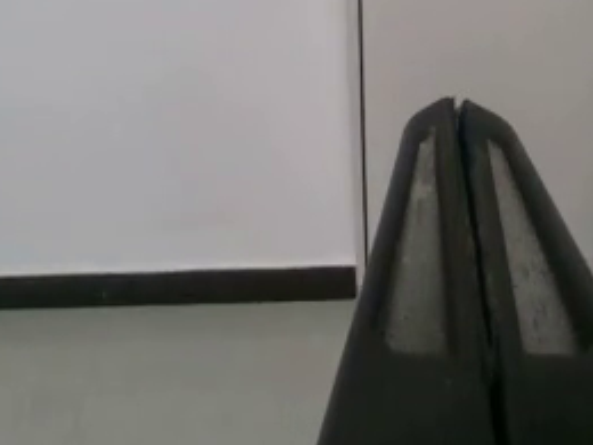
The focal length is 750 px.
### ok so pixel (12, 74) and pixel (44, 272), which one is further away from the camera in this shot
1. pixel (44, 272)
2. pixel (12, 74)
1

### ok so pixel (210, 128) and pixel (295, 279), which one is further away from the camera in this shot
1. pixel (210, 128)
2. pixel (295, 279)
2

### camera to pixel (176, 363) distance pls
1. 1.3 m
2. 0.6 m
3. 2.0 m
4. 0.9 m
1

